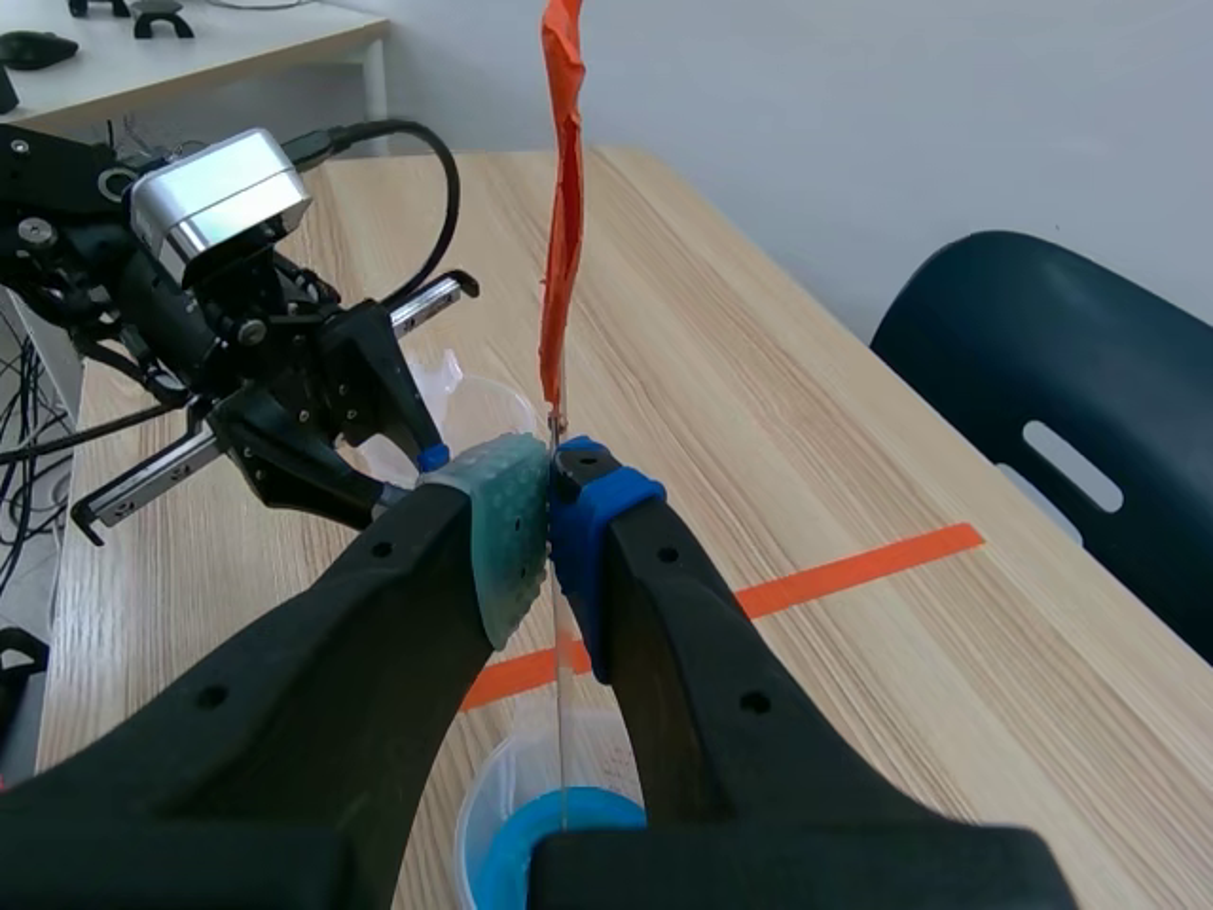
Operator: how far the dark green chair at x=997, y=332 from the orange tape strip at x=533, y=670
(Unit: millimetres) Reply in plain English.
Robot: I get 534mm.
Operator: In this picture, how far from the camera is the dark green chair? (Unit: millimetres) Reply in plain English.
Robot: 675mm.
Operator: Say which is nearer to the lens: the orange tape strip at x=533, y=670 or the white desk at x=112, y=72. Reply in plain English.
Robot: The orange tape strip, by the look of it.
